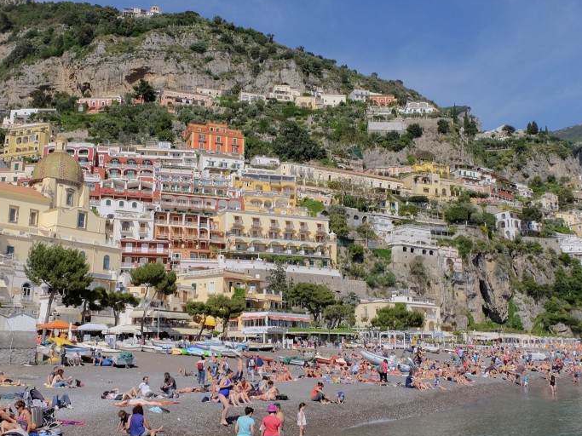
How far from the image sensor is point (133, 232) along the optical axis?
210ft

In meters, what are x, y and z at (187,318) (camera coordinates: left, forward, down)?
(7.28, 45.53, 7.07)

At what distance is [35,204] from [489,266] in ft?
162

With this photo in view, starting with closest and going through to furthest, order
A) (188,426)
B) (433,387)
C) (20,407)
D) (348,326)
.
(20,407), (188,426), (433,387), (348,326)

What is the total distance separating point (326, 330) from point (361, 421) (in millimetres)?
29922

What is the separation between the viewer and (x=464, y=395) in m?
29.4

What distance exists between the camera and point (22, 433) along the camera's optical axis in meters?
11.8

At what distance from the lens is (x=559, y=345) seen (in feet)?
215

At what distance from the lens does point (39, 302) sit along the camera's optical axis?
1436 inches

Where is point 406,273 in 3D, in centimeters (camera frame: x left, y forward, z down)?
(-1192, 6767, 580)

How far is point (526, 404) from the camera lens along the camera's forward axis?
28.3 meters

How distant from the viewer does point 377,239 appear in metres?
72.6

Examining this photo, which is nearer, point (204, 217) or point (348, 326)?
point (348, 326)

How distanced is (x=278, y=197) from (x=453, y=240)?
2076 centimetres

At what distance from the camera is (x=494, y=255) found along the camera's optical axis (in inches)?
2886

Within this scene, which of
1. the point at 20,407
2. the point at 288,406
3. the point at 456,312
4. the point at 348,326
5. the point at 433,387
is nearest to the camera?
the point at 20,407

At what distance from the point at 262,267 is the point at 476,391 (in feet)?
99.3

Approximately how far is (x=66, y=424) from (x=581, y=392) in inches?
1126

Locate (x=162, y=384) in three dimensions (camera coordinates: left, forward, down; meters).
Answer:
(4.23, 21.18, 5.48)

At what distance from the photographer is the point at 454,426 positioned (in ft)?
69.2

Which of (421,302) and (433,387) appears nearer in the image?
(433,387)

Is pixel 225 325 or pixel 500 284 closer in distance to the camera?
pixel 225 325

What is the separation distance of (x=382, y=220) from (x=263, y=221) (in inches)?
649
